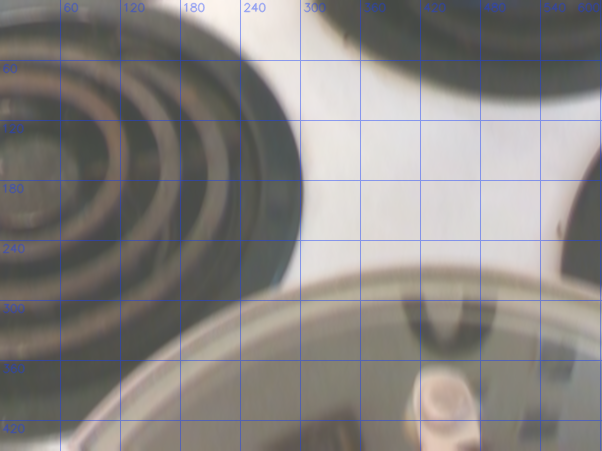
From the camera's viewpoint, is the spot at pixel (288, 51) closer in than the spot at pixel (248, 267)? no
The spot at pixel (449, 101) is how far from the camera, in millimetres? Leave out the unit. 363
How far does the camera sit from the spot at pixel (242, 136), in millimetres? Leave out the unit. 352
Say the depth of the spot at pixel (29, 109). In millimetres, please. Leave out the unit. 350
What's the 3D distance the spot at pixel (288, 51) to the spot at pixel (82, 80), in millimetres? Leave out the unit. 79
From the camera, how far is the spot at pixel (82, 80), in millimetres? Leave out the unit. 362
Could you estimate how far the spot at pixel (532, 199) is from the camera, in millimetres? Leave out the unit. 343
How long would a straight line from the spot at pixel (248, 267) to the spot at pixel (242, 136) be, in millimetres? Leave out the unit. 55
